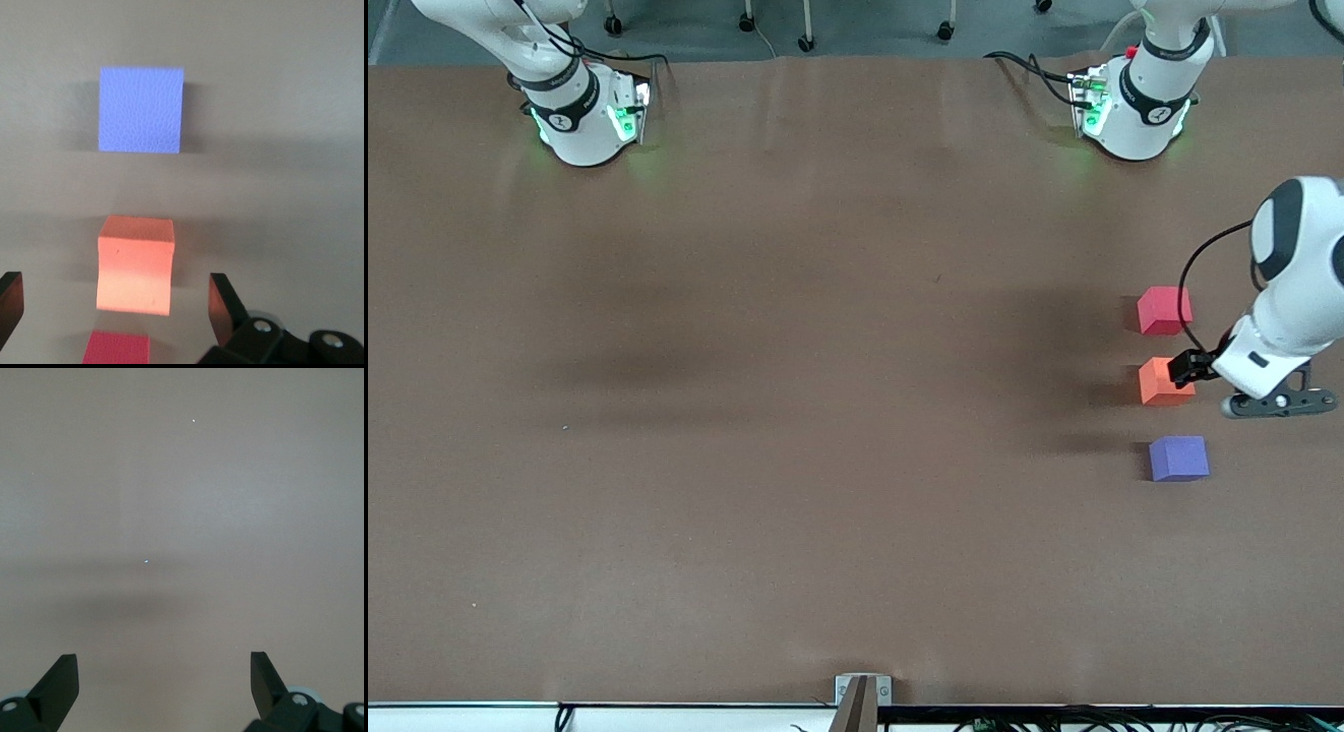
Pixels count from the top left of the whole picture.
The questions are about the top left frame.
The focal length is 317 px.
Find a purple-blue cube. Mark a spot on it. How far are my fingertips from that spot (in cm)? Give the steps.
Where the fingertips would meet: pixel (115, 291), depth ≈ 16.4 cm
Purple-blue cube: pixel (140, 109), depth ≈ 23.2 cm
Ahead = object depth − fingertip depth = 23.2 − 16.4 = 6.8 cm
Right of the fingertips ≈ 1.4 cm
Down from the fingertips ≈ -10.7 cm
Distance = √(ahead² + right² + down²) = √(6.8² + 1.4² + (-10.7)²) = 12.8 cm
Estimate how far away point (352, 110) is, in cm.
27.6
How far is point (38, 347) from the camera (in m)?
0.335
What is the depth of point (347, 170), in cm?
28.5
